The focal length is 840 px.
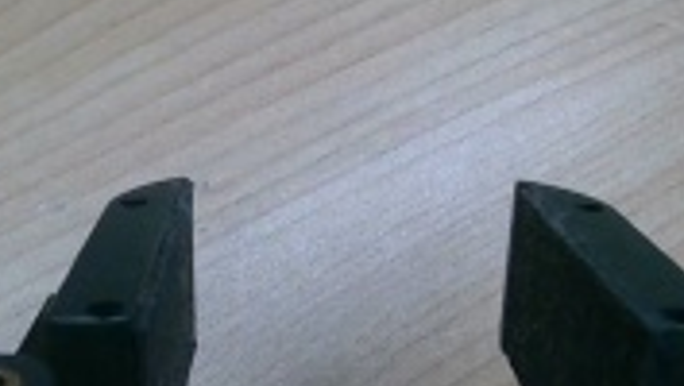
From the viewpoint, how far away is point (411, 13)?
17.4 cm

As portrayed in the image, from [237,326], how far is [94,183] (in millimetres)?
37

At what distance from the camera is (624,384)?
0.077 m

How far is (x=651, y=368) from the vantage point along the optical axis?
7.3cm

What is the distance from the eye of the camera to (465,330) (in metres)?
0.139

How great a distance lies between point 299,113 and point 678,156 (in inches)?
2.79

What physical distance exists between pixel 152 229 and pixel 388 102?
0.081 meters

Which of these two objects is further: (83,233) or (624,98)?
(624,98)

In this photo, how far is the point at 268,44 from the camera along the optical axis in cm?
16.6

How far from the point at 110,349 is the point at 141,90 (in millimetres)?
93

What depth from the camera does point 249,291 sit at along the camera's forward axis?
0.138 m

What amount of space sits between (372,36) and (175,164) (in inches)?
1.92

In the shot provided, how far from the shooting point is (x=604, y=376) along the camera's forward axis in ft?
0.265

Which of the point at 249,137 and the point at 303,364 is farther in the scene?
the point at 249,137

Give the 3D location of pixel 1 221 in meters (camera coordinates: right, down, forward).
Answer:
(-0.059, 0.005, 0.140)

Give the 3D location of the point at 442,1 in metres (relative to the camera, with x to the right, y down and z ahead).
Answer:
(0.020, -0.040, 0.176)

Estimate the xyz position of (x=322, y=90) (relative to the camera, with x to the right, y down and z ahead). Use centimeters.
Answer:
(-0.4, -2.0, 16.1)

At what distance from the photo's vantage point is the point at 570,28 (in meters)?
0.175

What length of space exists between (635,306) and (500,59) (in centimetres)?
10.1

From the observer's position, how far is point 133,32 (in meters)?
0.164
